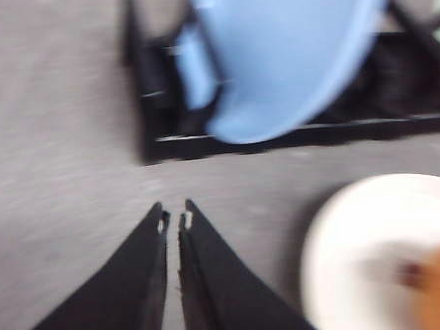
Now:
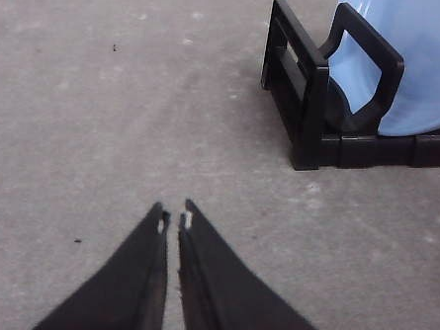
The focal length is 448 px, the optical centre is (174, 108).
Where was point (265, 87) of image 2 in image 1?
[124, 64]
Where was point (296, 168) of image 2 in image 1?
[143, 163]
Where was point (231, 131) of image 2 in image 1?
[86, 123]
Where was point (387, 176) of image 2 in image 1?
[219, 165]
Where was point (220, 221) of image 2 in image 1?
[67, 231]
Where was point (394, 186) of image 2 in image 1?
[223, 175]
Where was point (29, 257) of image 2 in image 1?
out of view
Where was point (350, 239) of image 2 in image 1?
hidden
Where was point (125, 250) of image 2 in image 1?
on the gripper
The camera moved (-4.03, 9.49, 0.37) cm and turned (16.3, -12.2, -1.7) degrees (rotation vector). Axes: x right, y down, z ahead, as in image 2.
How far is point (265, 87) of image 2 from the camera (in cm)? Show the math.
Match in image 1: (124, 64)
Lens distortion: small
Without the rotation = (124, 64) rotated by (-16.3, 12.2, 1.7) degrees = (220, 193)
Parallax in y = 193 - 87 = 106 px
Pixels from centre = 193 - 108 = 85 px
Depth = (focal length * move down - pixels from centre * move ahead) / parallax = (448 * 9.49 - 85 * 0.37) / 106 = (4251.52 - 31.45) / 106 = 4220.07 / 106 = 39.8 cm
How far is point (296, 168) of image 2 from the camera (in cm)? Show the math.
Match in image 1: (143, 163)
Lens distortion: small
Without the rotation = (143, 163) rotated by (-16.3, 12.2, 1.7) degrees = (237, 303)
Parallax in y = 303 - 168 = 135 px
Pixels from centre = 303 - 108 = 195 px
Depth = (focal length * move down - pixels from centre * move ahead) / parallax = (448 * 9.49 - 195 * 0.37) / 135 = (4251.52 - 72.15) / 135 = 4179.37 / 135 = 31.0 cm
